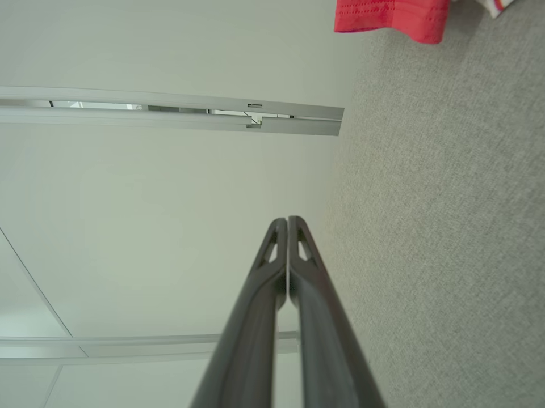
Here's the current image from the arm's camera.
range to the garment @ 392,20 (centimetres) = 20.2
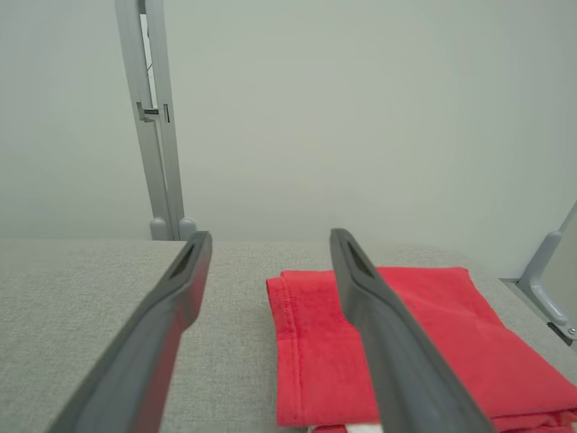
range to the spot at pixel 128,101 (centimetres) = 55.4
